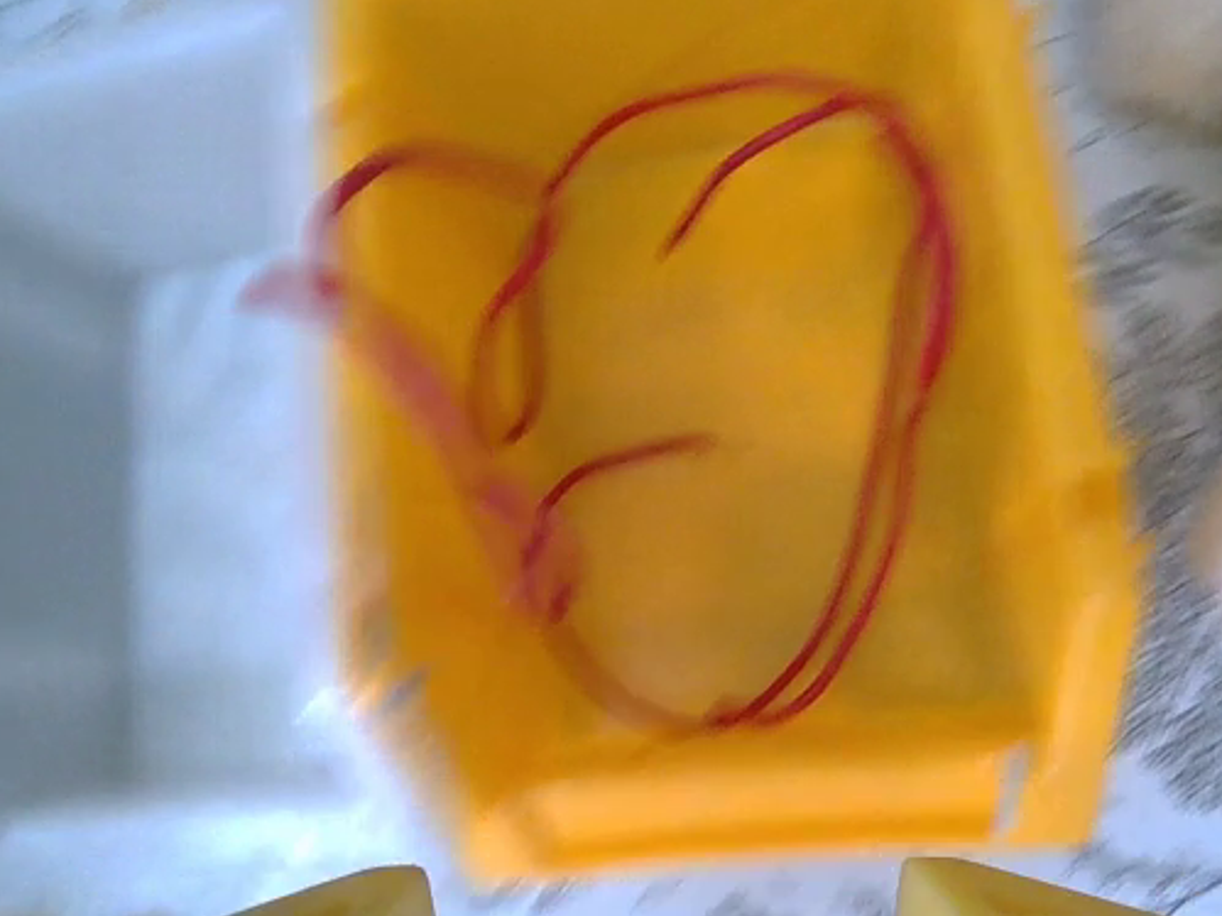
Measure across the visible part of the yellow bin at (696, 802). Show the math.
Actual span ≈ 12.1 cm
Edges: (338, 426), (1098, 377)
Apparent span = √((1098 − 338)² + (426 − 377)²) = 762 px
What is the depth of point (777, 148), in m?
0.235
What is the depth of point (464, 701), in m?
0.179
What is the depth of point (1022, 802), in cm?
17.0
